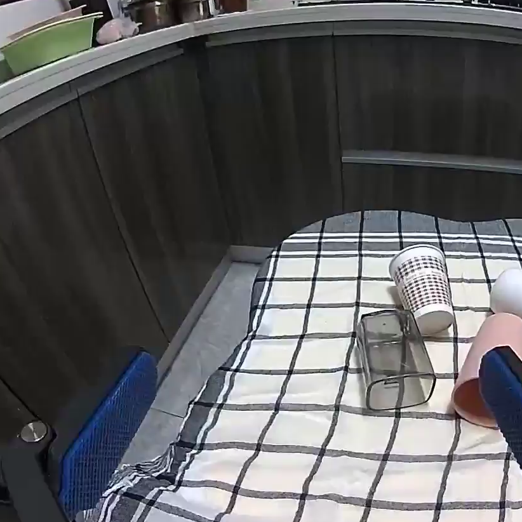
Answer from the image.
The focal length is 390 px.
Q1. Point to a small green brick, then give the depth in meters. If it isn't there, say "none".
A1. none

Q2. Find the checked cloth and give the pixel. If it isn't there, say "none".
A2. (323, 507)

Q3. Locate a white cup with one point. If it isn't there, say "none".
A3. (514, 293)

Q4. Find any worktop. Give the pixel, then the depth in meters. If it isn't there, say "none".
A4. (386, 11), 0.775 m

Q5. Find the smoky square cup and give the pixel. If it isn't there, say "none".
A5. (394, 358)

